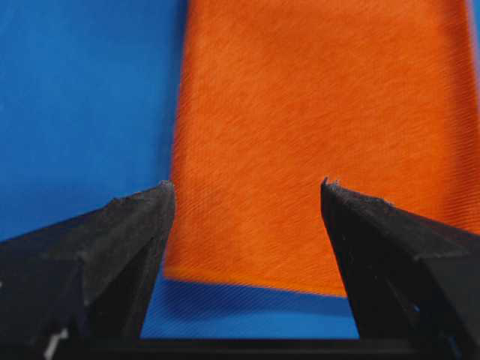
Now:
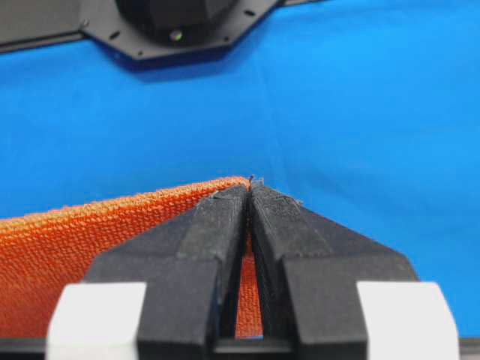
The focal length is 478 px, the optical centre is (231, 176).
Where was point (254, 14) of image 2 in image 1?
out of view
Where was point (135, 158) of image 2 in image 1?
out of view
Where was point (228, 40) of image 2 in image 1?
out of view
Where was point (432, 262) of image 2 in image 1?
out of view
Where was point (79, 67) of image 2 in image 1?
out of view
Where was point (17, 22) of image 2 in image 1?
out of view
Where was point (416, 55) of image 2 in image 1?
out of view
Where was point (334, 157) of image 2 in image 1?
out of view
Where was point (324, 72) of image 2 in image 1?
out of view
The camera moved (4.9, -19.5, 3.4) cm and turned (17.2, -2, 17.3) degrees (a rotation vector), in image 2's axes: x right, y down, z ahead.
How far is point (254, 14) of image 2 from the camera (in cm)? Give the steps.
In image 1: out of view, so can't triangulate
Estimated depth ≈ 42.9 cm
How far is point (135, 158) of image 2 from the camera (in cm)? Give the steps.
In image 1: out of view, so can't triangulate
Estimated depth ≈ 37.5 cm
